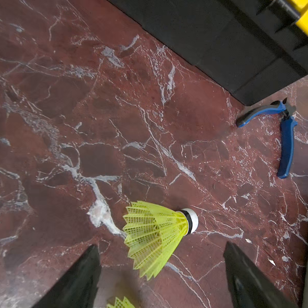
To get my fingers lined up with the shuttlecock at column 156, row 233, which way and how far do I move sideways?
left by 5 mm
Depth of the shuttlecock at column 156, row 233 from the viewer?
176 mm
